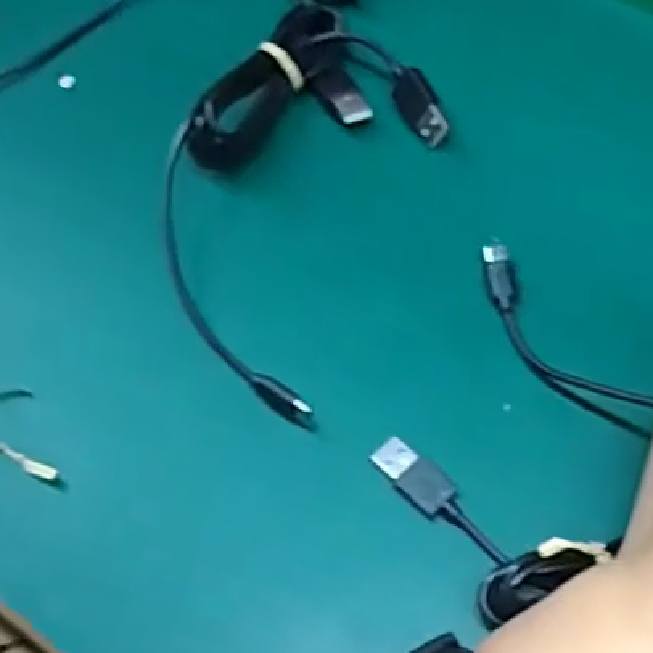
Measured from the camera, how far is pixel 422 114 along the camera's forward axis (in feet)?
1.26

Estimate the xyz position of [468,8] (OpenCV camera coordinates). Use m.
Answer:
(0.061, -0.132, 0.407)

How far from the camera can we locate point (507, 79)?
383mm

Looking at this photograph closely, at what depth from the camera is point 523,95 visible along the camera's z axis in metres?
0.38

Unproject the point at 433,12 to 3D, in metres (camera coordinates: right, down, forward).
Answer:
(0.047, -0.131, 0.410)

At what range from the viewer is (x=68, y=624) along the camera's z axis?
0.33 meters

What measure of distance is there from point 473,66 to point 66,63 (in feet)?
0.58

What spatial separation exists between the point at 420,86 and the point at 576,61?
0.210 ft

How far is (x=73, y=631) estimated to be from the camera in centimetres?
33.4

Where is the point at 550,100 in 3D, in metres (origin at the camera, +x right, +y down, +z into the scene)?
(0.090, -0.089, 0.378)

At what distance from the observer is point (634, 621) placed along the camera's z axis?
8.86 inches

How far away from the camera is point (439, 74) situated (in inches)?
15.23

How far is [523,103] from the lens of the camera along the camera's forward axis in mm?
378

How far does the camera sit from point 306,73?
1.304ft
